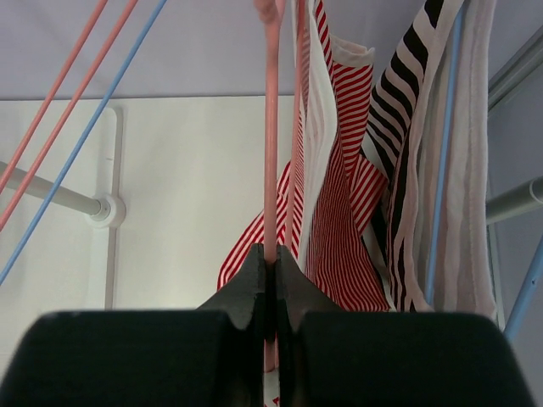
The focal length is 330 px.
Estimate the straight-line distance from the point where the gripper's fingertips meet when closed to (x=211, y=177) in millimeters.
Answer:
421

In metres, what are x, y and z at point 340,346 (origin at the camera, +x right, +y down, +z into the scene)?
(0.006, 0.013, 0.031)

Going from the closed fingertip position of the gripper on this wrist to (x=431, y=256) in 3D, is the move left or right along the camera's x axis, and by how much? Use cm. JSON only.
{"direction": "right", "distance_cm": 10.4}

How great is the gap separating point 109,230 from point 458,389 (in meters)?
0.570

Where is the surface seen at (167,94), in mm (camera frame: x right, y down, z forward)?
(-189, -199, 583)

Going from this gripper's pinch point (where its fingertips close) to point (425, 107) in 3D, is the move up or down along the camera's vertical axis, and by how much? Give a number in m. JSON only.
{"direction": "up", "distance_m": 0.094}

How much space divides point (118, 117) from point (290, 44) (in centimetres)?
32.9

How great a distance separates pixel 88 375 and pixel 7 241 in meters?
0.680

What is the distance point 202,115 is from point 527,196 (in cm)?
47.9

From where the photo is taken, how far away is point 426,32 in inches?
9.69

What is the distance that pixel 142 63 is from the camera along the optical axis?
497mm

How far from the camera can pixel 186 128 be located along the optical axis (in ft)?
1.885

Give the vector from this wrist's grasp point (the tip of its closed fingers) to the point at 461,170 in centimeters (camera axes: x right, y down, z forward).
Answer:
(11.2, -4.1, 4.6)

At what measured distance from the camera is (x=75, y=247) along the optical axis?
0.541 m

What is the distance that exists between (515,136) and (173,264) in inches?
21.84

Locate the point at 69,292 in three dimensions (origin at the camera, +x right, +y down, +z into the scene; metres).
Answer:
(-0.328, 0.137, 0.525)

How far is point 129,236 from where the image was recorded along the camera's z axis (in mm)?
539

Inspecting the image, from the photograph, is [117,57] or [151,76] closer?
[117,57]

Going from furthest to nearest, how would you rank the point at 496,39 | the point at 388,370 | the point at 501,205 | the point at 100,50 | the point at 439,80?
1. the point at 100,50
2. the point at 496,39
3. the point at 501,205
4. the point at 439,80
5. the point at 388,370

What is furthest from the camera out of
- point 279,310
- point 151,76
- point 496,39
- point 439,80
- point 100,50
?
point 151,76

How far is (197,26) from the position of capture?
0.420 m

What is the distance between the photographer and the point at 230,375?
0.140 ft

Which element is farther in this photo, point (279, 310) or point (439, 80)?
point (439, 80)

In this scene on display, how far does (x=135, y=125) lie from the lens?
1.912 ft

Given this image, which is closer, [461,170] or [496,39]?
[461,170]

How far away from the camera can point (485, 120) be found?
0.599 ft

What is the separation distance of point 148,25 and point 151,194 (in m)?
0.254
